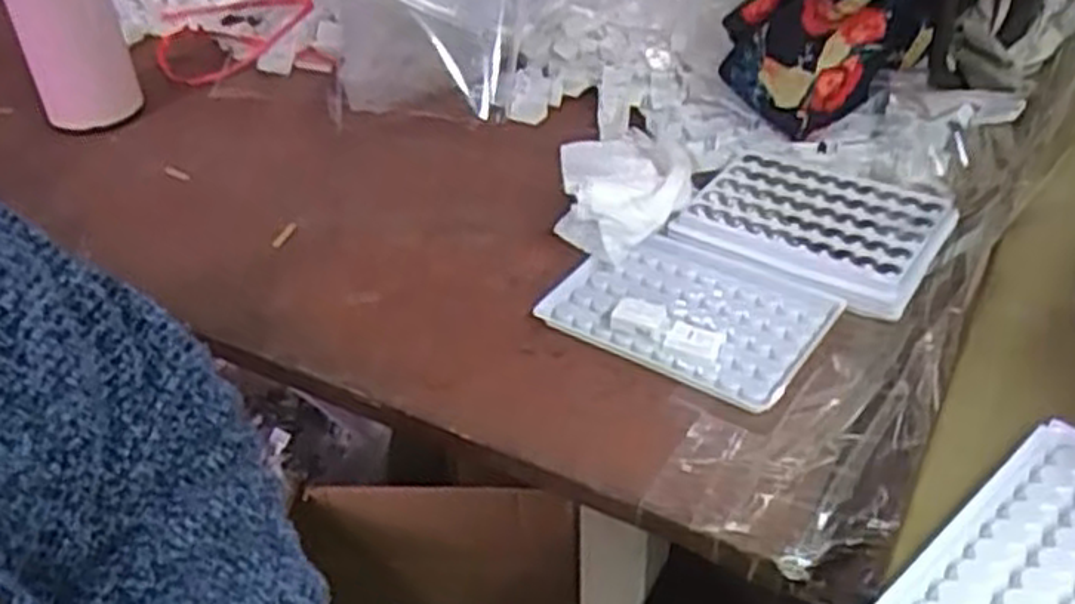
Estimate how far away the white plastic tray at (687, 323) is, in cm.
50.0
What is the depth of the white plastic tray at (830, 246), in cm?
54.0
